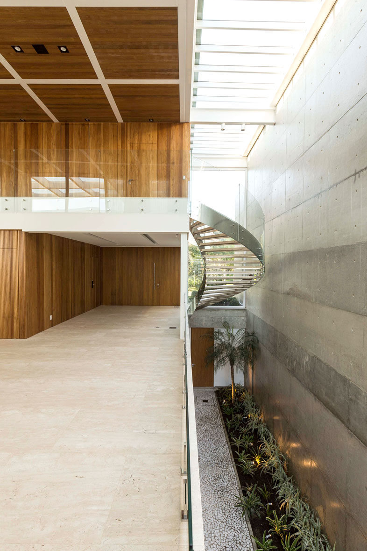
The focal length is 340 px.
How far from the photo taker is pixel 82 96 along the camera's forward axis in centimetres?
681

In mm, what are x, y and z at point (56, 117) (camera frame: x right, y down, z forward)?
(-2887, -3603, 7791)

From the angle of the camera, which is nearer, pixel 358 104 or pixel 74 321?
pixel 358 104

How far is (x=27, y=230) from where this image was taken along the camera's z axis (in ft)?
23.1

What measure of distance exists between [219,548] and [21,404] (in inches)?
164

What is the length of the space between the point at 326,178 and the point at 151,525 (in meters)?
5.02

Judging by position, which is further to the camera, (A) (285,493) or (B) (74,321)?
(B) (74,321)

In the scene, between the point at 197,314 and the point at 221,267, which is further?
the point at 197,314

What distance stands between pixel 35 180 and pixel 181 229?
3.22 m

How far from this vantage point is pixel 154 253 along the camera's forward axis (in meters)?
12.8

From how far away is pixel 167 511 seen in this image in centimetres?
231

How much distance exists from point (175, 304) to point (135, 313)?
90.6 inches

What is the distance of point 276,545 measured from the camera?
18.0 feet

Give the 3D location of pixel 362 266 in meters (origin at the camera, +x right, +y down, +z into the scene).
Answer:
(2.17, -0.11, 4.15)

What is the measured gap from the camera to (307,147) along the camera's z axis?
6.20m

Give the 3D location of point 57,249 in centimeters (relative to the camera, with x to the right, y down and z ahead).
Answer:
(-327, -68, 888)

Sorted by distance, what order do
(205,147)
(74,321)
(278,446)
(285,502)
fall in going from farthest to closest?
(205,147) > (74,321) > (278,446) > (285,502)

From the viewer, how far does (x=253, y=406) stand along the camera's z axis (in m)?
10.2

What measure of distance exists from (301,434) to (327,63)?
625 cm

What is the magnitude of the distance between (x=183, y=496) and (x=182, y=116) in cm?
743

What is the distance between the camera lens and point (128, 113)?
24.8 feet

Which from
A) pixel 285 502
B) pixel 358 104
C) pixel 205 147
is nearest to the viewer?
pixel 358 104

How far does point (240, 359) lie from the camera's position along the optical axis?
11.0 metres
